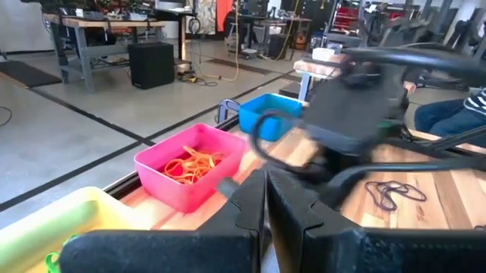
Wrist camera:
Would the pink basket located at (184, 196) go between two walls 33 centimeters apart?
yes
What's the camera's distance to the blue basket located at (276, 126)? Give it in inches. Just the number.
24.0
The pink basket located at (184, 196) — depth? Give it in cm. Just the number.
36.7
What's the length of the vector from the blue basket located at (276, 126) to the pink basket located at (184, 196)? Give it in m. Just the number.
0.318
